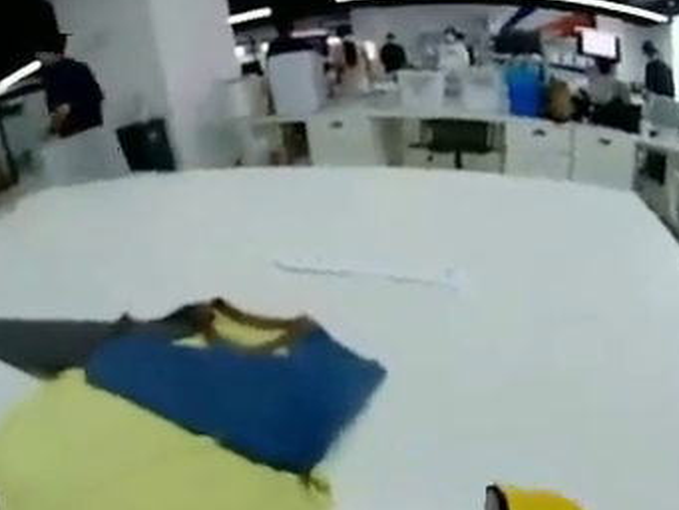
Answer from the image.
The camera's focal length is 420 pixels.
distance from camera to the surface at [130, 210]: 105.0 cm
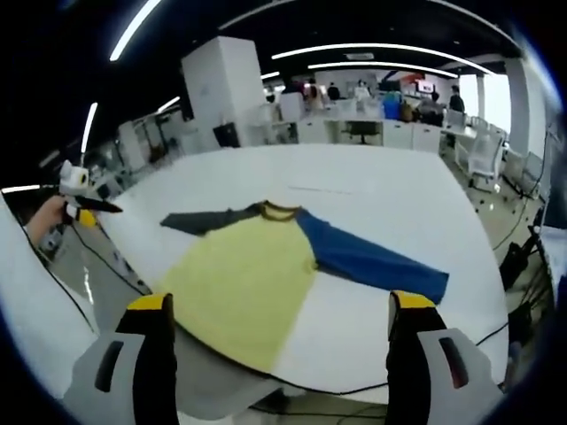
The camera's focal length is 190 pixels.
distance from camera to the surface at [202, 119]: 300.9 cm
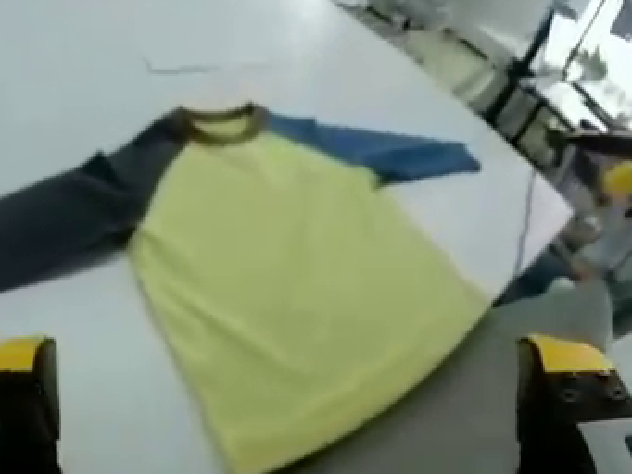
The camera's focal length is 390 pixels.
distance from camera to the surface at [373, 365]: 38.2 cm
